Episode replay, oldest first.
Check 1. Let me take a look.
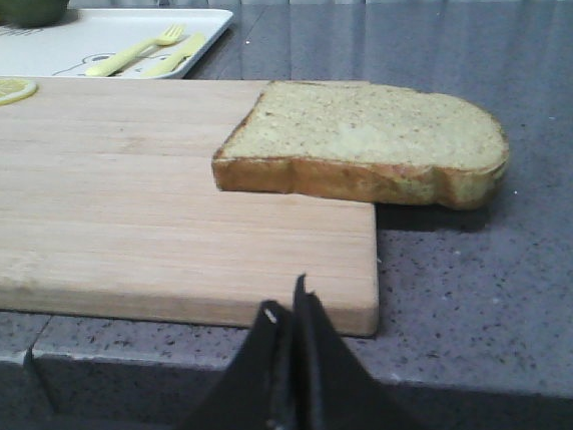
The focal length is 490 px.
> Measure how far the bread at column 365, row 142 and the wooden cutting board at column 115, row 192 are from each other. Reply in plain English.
The straight-line distance between the bread at column 365, row 142 and the wooden cutting board at column 115, row 192 is 13.0 cm.
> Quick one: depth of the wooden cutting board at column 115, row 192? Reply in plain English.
The wooden cutting board at column 115, row 192 has a depth from the camera of 25.1 cm.
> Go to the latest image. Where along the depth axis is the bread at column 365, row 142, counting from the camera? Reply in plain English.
The scene depth at the bread at column 365, row 142 is 25.2 cm.
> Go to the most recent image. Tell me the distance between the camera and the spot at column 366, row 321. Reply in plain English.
The scene depth at the spot at column 366, row 321 is 18.4 cm.
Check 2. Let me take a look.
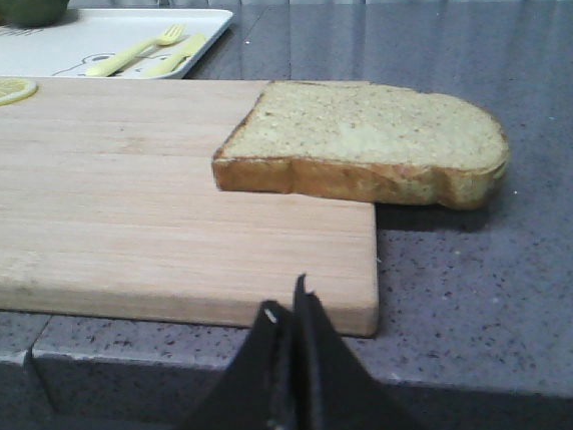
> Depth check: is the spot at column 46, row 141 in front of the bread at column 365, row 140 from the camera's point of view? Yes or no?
No.
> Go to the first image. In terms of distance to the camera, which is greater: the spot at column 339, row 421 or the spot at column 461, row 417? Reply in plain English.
Between the spot at column 339, row 421 and the spot at column 461, row 417, the object deeper in the scene is the spot at column 461, row 417.
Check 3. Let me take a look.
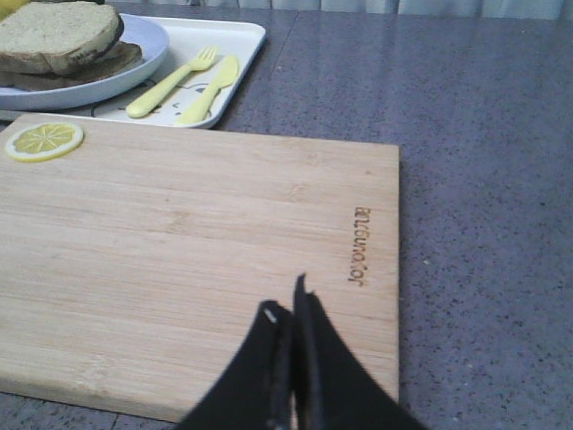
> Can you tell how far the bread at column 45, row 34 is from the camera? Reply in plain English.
In camera coordinates, the bread at column 45, row 34 has a depth of 46.8 cm.
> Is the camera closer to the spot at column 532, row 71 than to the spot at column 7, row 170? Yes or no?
No.
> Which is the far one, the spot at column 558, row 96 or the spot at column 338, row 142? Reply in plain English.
Depth comparison of the spot at column 558, row 96 and the spot at column 338, row 142: the farther is the spot at column 558, row 96.
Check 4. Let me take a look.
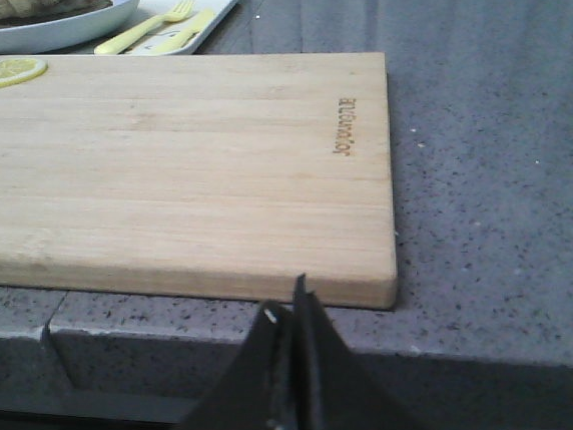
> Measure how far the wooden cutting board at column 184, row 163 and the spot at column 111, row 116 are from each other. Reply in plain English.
The actual distance between the wooden cutting board at column 184, row 163 and the spot at column 111, row 116 is close to 8.2 cm.
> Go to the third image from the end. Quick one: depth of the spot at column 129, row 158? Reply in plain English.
In camera coordinates, the spot at column 129, row 158 has a depth of 28.1 cm.
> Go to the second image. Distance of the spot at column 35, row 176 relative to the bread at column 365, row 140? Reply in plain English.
The 3D distance between the bread at column 365, row 140 and the spot at column 35, row 176 comes to 17.8 cm.
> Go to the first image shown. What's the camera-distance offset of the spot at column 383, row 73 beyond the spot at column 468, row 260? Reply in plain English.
Seen from the camera, the spot at column 383, row 73 lies further off than the spot at column 468, row 260 by about 22.0 cm.
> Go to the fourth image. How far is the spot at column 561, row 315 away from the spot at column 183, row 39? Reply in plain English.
Between the spot at column 561, row 315 and the spot at column 183, row 39, the distance is 38.8 cm.
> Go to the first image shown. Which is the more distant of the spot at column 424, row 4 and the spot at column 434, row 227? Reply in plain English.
Out of the spot at column 424, row 4 and the spot at column 434, row 227, the one further from the camera is the spot at column 424, row 4.
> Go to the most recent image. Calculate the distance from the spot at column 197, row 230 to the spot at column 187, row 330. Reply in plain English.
distance from the spot at column 197, row 230 to the spot at column 187, row 330 is roughly 4.2 cm
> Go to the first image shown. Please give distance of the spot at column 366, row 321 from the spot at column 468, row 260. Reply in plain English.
The vector from the spot at column 366, row 321 to the spot at column 468, row 260 has a length of 6.9 cm.
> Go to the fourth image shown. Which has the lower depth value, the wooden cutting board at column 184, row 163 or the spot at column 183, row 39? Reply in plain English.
Comparing the wooden cutting board at column 184, row 163 with the spot at column 183, row 39, the nearer to the camera is the wooden cutting board at column 184, row 163.
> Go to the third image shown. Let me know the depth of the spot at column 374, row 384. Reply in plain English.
The spot at column 374, row 384 lies at roughly 7.8 cm from the camera.
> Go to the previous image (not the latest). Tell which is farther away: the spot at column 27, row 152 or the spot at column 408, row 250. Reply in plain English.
Of the spot at column 27, row 152 and the spot at column 408, row 250, the more distant from the viewpoint is the spot at column 27, row 152.
